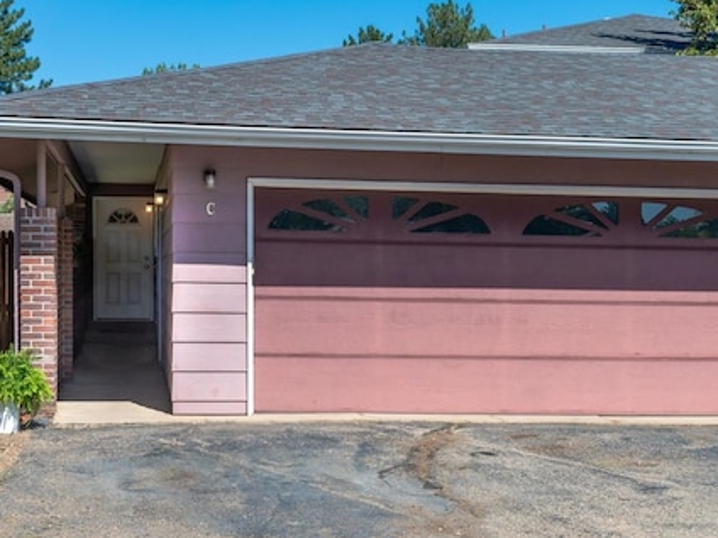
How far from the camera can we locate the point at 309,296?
27.8ft

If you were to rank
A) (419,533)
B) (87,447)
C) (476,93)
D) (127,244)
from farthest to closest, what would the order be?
(127,244) → (476,93) → (87,447) → (419,533)

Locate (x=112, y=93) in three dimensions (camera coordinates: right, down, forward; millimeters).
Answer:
(-2400, -1707, 8235)

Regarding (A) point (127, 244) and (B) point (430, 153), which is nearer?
(B) point (430, 153)

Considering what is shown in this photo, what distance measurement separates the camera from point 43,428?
7345 mm

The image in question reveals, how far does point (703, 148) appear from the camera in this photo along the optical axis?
823 cm

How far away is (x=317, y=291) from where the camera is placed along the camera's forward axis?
27.9 ft

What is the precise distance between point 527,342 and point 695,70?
16.0ft

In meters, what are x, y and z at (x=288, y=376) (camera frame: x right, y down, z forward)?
(-0.70, 1.07, 8.45)

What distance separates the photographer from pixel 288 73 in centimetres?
959

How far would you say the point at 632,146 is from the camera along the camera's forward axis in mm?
8144

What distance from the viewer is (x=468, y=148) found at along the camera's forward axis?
8.01m

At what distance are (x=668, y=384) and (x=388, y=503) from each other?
4902 mm

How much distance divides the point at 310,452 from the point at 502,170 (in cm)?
368

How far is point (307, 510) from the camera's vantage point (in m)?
5.00

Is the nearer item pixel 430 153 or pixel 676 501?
pixel 676 501

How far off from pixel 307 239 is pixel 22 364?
9.65ft

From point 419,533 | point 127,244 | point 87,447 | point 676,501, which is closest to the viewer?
point 419,533

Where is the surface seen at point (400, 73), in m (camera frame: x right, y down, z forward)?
(0.47, -2.26, 10.04)

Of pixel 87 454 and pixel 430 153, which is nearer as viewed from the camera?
pixel 87 454

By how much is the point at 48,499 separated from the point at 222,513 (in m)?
1.10

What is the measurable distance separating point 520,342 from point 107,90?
4.87 metres

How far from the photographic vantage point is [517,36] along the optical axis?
58.9ft
